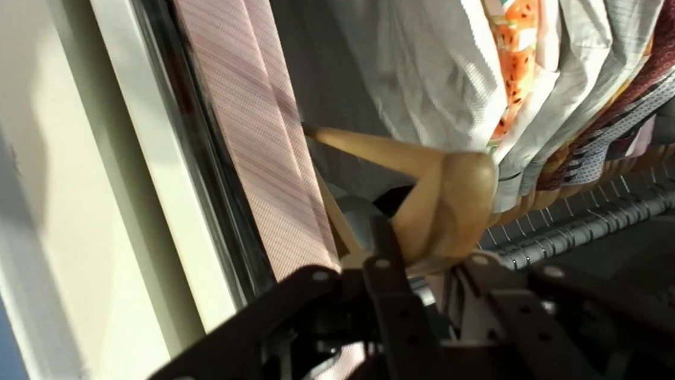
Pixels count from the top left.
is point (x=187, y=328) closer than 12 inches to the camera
Yes

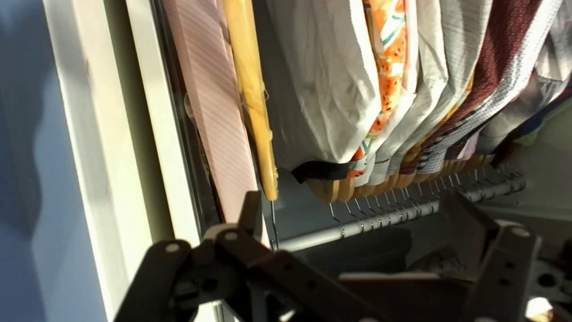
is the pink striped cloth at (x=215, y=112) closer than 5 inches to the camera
No

